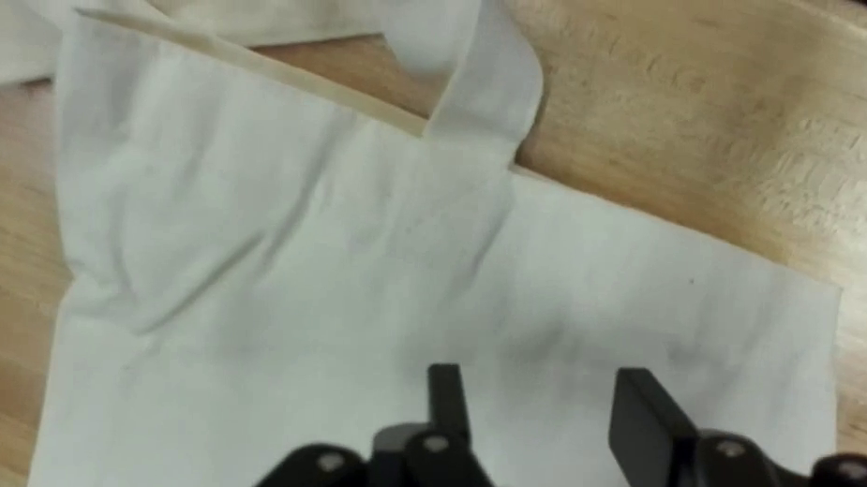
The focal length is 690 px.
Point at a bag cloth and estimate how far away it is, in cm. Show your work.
Position in the image: (316, 251)
Edges: (54, 340), (834, 322)
Size in the image = √((834 - 54)² + (340 - 322)²) = 780 px
True size ≈ 21.6 cm
Depth = focal length × true size / size in the image = 690 × 21.6 / 780 = 19.1 cm
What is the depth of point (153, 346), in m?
0.209
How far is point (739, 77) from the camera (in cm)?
18.0
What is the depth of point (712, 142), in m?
0.186
